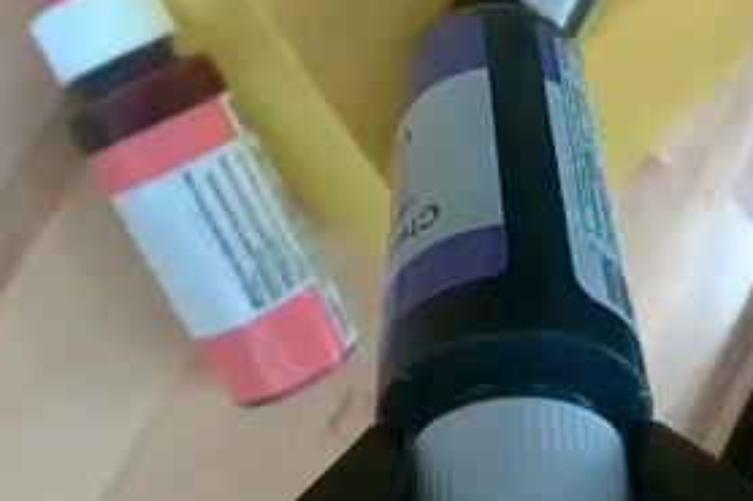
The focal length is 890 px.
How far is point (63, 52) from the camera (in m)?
0.181
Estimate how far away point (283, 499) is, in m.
0.239
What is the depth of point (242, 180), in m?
0.192
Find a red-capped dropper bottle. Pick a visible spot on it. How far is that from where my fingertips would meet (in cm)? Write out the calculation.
Where the fingertips would meet: pixel (534, 474), depth ≈ 10.9 cm
Red-capped dropper bottle: pixel (188, 177), depth ≈ 18.6 cm
Ahead = object depth - fingertip depth = 18.6 - 10.9 = 7.7 cm
Right of the fingertips ≈ -6.5 cm
Down from the fingertips ≈ -4.9 cm
Straight-line distance = sqrt(ahead^2 + right^2 + down^2) = sqrt(7.7^2 + (-6.5)^2 + (-4.9)^2) = 11.2 cm
